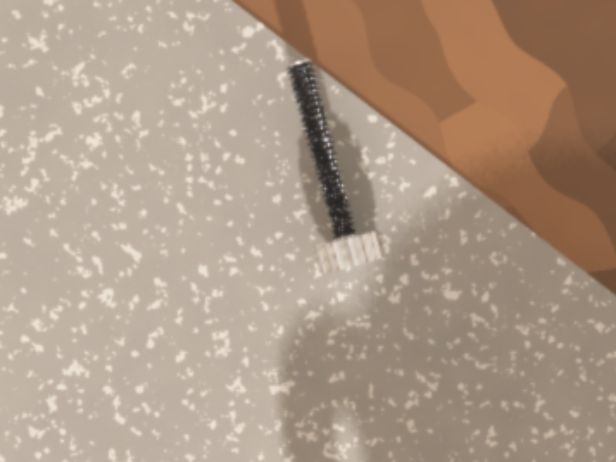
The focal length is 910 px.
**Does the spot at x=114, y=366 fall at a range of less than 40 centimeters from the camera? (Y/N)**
Y

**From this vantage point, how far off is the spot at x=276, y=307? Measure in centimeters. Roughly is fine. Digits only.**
20

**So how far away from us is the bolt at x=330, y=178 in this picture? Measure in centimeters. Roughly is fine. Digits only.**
19

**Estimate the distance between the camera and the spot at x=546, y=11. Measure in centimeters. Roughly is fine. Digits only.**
19

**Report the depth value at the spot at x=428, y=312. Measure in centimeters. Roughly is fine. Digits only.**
20

